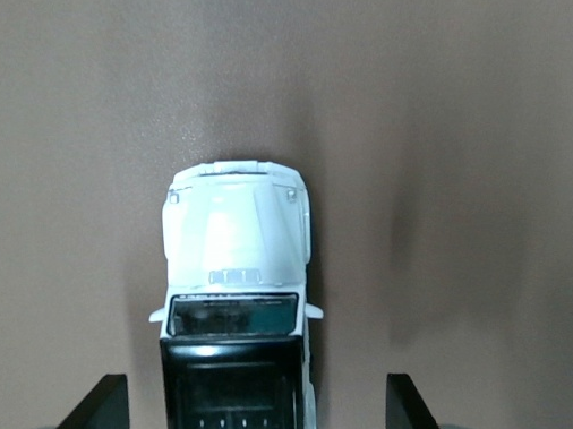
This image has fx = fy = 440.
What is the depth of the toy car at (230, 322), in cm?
13.6
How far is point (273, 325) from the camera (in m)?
0.133
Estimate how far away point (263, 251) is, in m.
0.143
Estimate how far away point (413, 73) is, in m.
0.164
